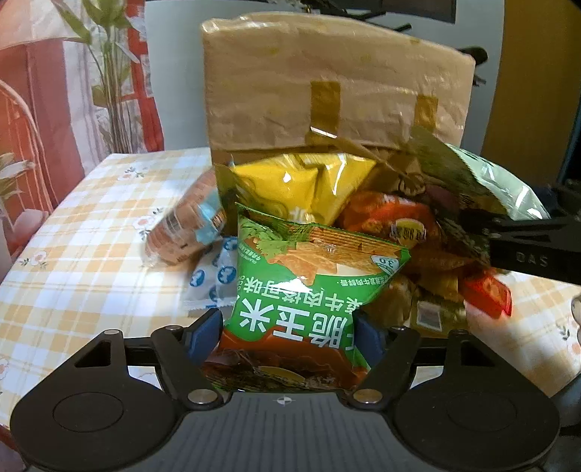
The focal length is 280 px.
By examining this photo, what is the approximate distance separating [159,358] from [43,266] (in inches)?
12.85

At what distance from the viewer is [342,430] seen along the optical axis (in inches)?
1.85

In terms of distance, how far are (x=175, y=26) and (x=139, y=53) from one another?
452 mm

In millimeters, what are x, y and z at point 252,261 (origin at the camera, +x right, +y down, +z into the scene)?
(-21, 14, 150)

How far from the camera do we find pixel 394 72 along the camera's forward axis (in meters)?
0.231

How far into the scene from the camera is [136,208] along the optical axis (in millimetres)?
351

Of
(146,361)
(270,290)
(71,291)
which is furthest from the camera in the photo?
(71,291)

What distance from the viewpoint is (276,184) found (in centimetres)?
20.0

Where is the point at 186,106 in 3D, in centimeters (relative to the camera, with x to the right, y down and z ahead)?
(-47.1, -59.7, 112.3)

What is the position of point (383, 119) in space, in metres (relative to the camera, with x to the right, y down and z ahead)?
(0.096, -0.121, 0.262)

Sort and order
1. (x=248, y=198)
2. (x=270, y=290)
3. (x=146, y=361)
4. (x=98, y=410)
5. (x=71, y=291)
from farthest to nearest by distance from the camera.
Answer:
1. (x=71, y=291)
2. (x=248, y=198)
3. (x=270, y=290)
4. (x=146, y=361)
5. (x=98, y=410)

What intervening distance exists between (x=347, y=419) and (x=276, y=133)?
0.266 meters

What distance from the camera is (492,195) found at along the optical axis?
0.496 ft

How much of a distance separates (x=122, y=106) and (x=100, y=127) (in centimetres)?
11.2

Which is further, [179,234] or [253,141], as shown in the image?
[253,141]

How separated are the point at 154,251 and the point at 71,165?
1.343ft

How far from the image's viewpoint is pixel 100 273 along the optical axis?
25.0cm

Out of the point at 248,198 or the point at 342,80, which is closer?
the point at 248,198

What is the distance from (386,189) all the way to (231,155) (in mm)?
163

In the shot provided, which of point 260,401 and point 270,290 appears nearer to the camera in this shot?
point 260,401

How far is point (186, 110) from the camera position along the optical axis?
3.719 feet

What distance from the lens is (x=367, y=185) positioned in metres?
0.239

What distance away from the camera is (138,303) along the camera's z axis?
225 mm
